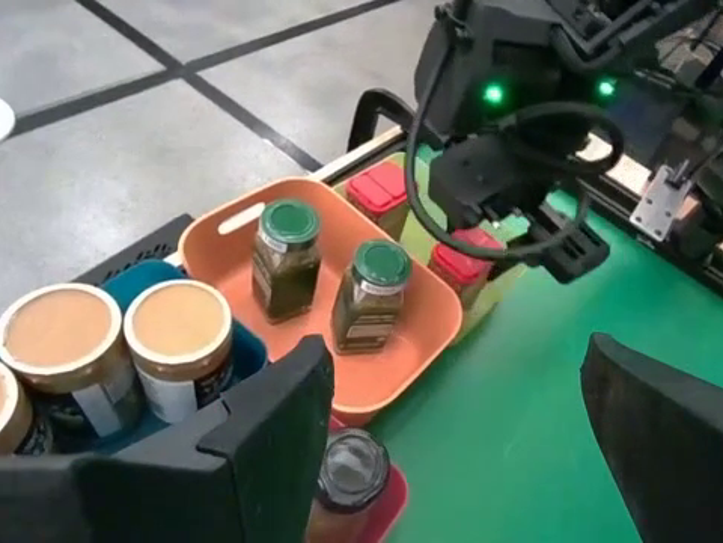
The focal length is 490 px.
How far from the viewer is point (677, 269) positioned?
599 mm

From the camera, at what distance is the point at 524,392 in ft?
1.458

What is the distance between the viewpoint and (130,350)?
289 mm

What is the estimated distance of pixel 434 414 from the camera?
16.39 inches

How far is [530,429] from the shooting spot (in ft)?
1.387

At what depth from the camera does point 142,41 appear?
2047mm

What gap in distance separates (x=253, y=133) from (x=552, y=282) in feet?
4.974

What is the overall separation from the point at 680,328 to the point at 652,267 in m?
0.090

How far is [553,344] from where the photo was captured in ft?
1.596

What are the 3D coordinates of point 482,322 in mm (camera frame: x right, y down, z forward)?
(124, 51, 486)

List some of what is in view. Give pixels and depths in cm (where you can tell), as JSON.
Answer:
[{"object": "blue tray", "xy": [152, 272]}, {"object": "orange tray", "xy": [430, 323], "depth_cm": 42.4}]

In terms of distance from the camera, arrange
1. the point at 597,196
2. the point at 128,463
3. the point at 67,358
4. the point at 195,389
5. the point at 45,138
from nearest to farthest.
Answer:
the point at 128,463 < the point at 67,358 < the point at 195,389 < the point at 597,196 < the point at 45,138

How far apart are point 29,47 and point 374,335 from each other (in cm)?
208.2

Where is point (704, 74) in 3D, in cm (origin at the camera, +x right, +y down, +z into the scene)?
(183.3, -105.5, 242.3)

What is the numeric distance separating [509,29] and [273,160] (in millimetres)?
1591

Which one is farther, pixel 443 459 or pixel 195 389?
pixel 443 459

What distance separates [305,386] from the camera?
0.085 meters

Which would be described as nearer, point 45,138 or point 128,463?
point 128,463
